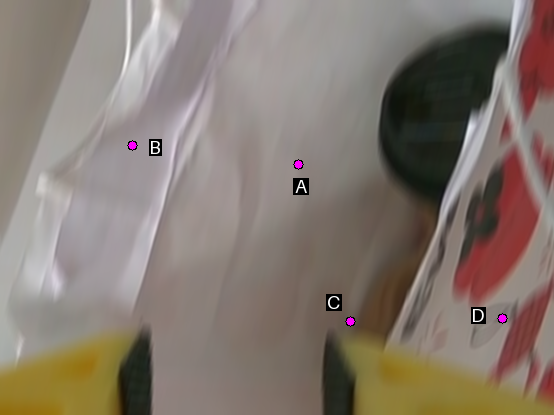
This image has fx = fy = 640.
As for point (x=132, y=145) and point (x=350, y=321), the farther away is point (x=350, y=321).
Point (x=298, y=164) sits 32 centimeters from the camera.
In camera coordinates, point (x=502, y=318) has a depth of 23 centimeters.
